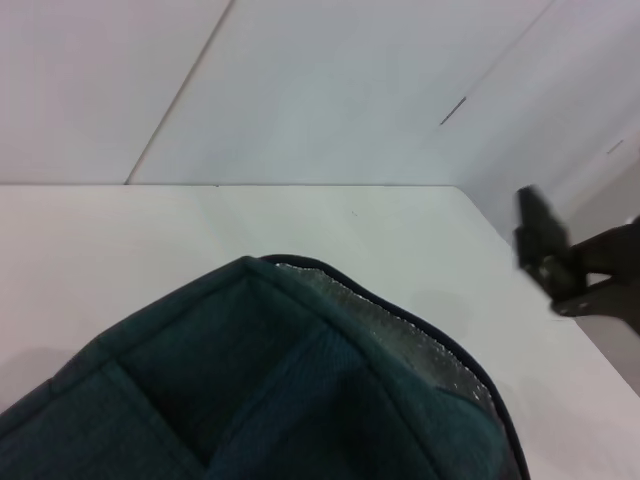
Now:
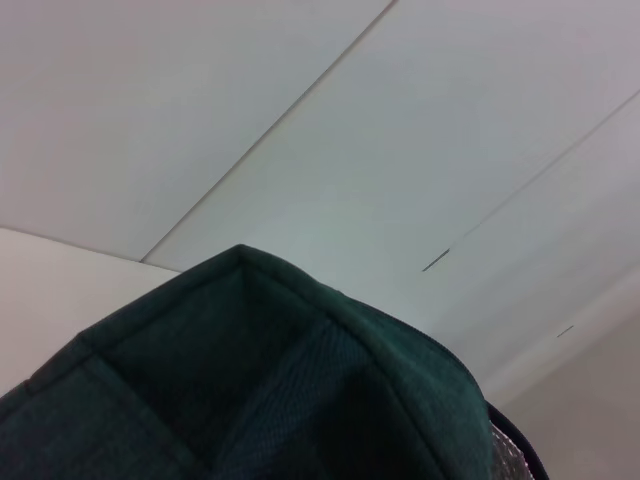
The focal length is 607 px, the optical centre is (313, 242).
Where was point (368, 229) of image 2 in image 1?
[369, 101]
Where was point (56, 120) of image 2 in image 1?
out of view
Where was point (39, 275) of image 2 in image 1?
[23, 228]
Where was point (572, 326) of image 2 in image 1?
[625, 140]
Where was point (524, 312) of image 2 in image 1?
[567, 139]
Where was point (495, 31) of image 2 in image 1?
out of view
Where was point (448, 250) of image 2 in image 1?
[467, 100]
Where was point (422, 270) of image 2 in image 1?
[441, 126]
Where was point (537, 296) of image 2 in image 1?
[580, 121]
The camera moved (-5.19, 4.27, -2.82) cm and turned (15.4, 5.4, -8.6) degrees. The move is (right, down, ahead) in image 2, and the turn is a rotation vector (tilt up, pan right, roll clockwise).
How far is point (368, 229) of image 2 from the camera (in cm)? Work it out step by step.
In image 1: (369, 101)
Lens distortion: small
Without the rotation = (369, 101) rotated by (-15.4, -5.4, 8.6) degrees = (319, 272)
Shift in x = 319 − 368 = -49 px
Pixels from centre = 319 − 313 = 6 px
Depth = (focal length × move right − pixels from centre × move ahead) / shift = (607 × (-5.19) − 6 × (-2.82)) / (-49) = (-3150.33 − (-16.92)) / (-49) = -3133.41 / (-49) = 63.9 cm
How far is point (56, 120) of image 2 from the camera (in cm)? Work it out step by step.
In image 1: out of view, so can't triangulate
Depth ≈ 36.7 cm
